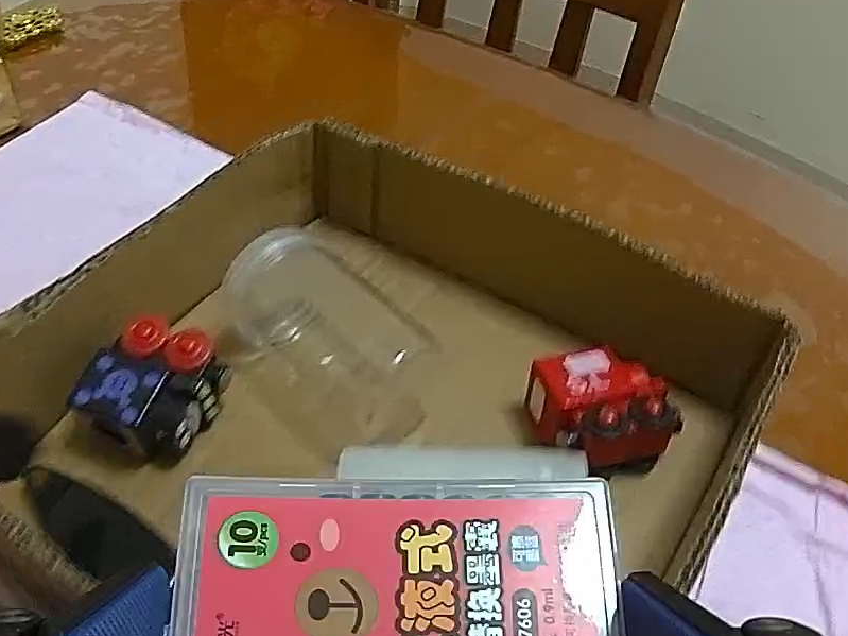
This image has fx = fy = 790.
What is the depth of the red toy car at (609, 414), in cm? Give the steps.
Real span ~ 6.4 cm
Edge pixels: (530, 369), (665, 447)
Apparent span = sqrt((665 - 530)**2 + (447 - 369)**2) = 156 px
Distance = focal length * real span / apparent span = 790 * 6.4 / 156 = 32.4 cm
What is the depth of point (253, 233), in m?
0.380
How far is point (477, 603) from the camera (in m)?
0.130
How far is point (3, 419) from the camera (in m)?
0.173
